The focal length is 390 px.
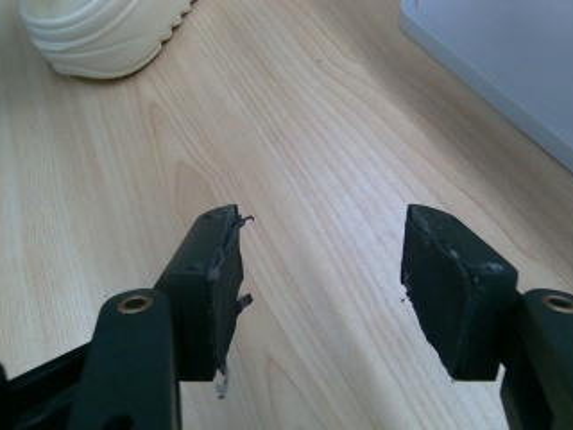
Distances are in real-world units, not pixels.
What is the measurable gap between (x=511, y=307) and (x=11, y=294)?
0.243 m

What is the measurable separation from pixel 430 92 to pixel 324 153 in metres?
0.075

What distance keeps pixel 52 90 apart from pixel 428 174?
27.3 centimetres

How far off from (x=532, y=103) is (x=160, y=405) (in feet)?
0.756

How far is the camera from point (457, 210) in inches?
7.63

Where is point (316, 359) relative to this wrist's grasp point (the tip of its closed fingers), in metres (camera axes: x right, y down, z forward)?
(0.003, 0.058, 0.061)

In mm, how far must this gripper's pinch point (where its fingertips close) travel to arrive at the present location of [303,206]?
98

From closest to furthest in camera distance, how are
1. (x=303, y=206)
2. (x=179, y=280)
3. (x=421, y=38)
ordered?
(x=179, y=280) < (x=303, y=206) < (x=421, y=38)

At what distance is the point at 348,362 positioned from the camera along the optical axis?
0.170m

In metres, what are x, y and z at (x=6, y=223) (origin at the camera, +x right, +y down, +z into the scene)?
(-0.172, 0.005, 0.240)

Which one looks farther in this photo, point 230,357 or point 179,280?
point 230,357

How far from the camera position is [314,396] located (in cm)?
16.6

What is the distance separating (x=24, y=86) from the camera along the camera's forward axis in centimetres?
29.8

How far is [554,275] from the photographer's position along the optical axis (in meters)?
0.172

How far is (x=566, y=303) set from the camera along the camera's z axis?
2.73 inches

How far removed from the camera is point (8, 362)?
0.650ft

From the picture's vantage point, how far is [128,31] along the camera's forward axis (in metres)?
0.263

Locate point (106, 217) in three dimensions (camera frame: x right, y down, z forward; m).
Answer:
(-0.105, 0.002, 0.228)

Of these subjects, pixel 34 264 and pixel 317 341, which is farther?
pixel 34 264

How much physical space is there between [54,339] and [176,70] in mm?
187

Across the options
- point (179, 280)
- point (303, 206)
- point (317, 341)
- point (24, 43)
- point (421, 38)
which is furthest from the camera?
point (24, 43)

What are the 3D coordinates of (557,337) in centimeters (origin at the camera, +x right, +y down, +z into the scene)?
(4.3, 1.9, 6.1)

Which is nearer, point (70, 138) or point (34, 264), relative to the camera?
point (34, 264)

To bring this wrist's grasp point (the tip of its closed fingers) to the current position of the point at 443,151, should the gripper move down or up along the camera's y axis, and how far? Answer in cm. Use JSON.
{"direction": "up", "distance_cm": 4.1}

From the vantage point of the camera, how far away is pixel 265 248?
0.663ft

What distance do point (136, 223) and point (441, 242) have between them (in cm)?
18.3

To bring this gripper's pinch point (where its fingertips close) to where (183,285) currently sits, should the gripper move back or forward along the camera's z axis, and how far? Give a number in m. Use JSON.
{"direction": "back", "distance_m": 0.039}
